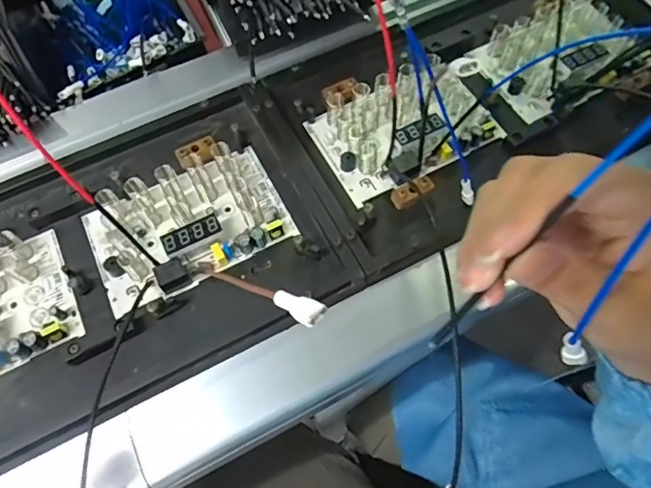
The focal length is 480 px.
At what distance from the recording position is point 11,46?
395mm

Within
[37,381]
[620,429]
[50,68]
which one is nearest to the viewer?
[620,429]

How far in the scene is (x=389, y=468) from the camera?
48.5 centimetres

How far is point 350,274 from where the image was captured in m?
0.322

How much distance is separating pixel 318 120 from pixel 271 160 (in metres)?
0.055

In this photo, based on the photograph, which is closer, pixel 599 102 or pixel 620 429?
pixel 620 429

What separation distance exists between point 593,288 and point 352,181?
0.717ft

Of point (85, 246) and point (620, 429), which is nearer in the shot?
point (620, 429)

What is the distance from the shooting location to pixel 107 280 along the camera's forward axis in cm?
33.3

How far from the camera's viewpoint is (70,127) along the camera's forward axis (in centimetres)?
38.3

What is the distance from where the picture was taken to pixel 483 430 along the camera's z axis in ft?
1.475

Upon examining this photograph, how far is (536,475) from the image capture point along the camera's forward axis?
41.4 centimetres

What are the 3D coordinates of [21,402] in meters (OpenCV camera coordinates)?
(-0.189, 0.099, 0.299)

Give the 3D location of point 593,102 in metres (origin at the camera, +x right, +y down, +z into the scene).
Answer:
(0.213, -0.113, 0.381)

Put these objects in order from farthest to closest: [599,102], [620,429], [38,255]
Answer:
1. [599,102]
2. [38,255]
3. [620,429]

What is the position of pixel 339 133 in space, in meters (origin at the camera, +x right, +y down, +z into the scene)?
(0.011, -0.088, 0.379)

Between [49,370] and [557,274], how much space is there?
0.987 feet

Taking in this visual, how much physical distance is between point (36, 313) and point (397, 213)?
0.838ft

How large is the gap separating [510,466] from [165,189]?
0.375 metres

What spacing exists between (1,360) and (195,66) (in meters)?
0.266

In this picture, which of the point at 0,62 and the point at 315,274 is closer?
the point at 315,274

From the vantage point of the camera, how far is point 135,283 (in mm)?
331

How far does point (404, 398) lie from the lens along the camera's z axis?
19.74 inches
